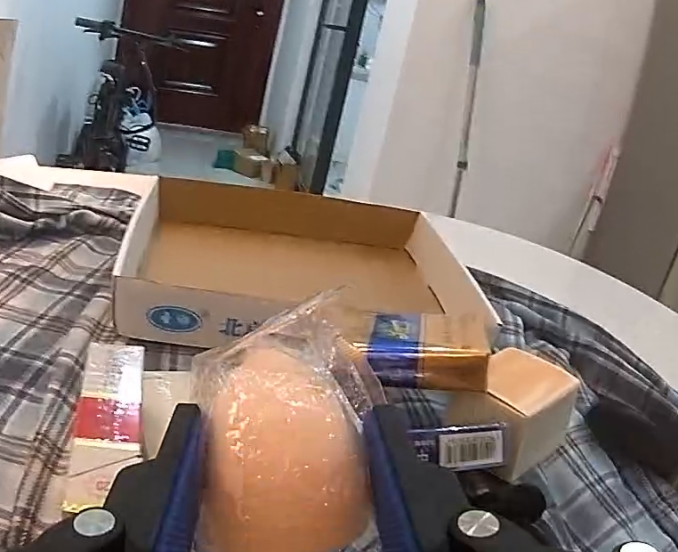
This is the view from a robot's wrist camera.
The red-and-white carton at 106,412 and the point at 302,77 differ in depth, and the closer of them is the red-and-white carton at 106,412.
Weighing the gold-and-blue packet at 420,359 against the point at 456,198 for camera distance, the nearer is the gold-and-blue packet at 420,359.
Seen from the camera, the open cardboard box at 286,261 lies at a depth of 43.8 cm.
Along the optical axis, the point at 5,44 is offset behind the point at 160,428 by 18.3 cm.
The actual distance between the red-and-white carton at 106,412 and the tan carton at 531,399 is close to 18.9 cm.
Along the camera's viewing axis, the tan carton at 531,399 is 24.8 cm out.
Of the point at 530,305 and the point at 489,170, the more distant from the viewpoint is the point at 489,170.
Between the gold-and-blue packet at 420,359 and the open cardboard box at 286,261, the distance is 20.9 cm.
